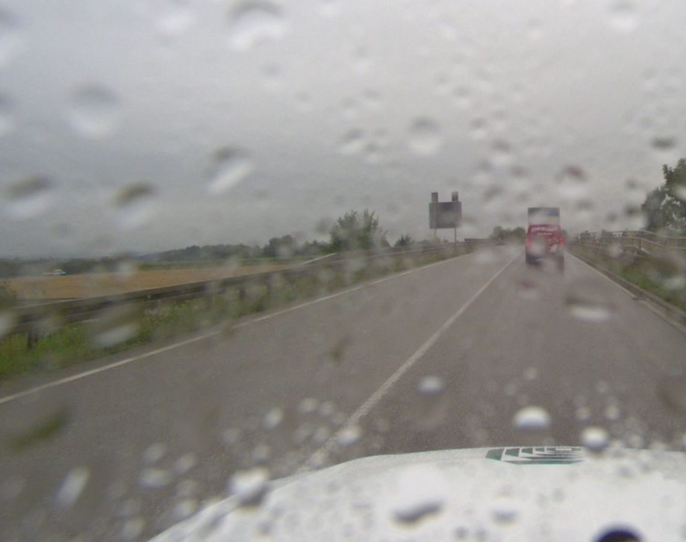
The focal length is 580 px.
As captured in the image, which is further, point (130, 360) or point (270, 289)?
point (270, 289)

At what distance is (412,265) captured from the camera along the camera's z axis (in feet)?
86.6

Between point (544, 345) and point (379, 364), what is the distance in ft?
7.26

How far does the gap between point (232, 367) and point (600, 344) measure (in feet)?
14.7

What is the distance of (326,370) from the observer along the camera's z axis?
22.4 feet

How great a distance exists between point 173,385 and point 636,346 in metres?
5.25

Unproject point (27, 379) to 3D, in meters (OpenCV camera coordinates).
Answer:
(-3.16, 1.10, 7.70)

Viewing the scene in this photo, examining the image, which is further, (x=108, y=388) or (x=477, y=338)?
(x=477, y=338)

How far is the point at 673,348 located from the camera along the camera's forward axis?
21.4ft

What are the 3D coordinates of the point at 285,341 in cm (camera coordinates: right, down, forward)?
(-70, 96, 888)

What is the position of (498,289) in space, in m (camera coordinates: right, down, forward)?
(3.97, 0.53, 14.76)

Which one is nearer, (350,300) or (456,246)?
(350,300)

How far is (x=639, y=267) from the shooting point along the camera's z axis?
16.1m

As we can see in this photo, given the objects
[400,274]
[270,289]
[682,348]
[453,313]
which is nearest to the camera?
[682,348]

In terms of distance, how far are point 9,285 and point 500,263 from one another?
18.6 m

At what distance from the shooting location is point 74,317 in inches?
357

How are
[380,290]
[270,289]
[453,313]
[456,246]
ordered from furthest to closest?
[456,246] → [380,290] → [270,289] → [453,313]

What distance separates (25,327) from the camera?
8.39m

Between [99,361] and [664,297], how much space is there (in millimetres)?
9417

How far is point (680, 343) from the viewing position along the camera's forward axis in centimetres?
679

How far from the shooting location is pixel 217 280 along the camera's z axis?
12385 mm

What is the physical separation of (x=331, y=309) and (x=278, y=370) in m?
5.20

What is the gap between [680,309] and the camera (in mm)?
9155
